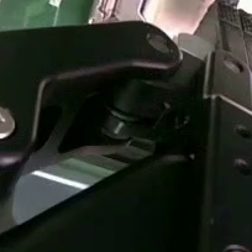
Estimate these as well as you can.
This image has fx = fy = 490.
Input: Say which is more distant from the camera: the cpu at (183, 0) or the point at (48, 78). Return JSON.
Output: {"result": "cpu at (183, 0)"}
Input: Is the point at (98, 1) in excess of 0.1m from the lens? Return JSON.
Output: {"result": true}
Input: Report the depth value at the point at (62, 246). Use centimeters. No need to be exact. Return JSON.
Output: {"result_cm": 7}
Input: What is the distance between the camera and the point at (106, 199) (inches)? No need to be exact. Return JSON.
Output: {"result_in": 3}
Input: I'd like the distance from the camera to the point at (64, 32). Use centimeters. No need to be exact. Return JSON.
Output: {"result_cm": 10}
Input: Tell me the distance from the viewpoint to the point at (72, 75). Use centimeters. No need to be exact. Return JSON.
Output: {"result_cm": 9}
